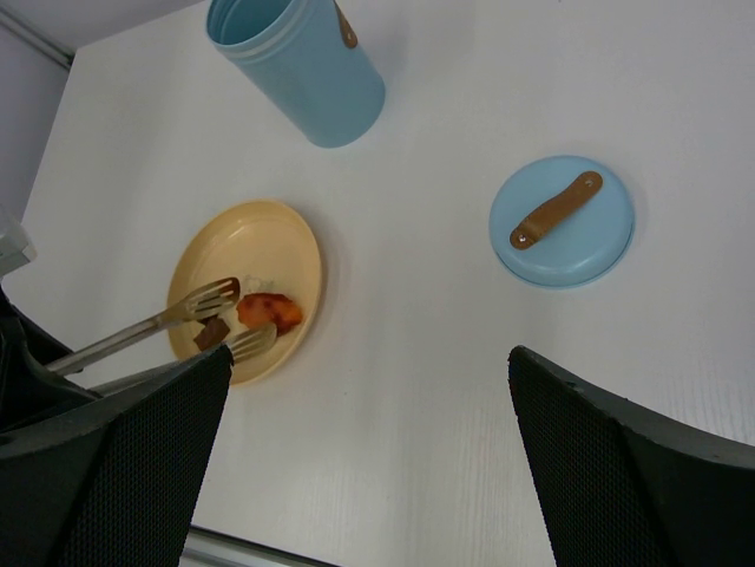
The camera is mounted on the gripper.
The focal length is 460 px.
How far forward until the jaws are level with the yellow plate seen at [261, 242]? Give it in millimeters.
279
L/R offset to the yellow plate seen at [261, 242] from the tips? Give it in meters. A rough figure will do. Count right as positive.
-0.12
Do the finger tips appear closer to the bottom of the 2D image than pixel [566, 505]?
no
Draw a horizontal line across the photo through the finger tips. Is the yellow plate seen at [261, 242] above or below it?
above
